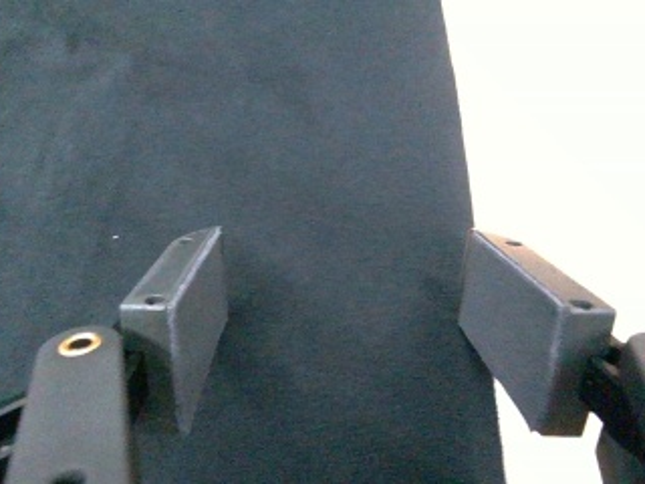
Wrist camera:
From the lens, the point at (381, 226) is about 4.4 in away.
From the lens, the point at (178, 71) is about 5.8 in away.
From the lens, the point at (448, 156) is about 5.0 in away.
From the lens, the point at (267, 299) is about 3.9 in away.
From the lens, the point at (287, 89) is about 5.6 in away.
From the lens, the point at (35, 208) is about 4.3 in away.
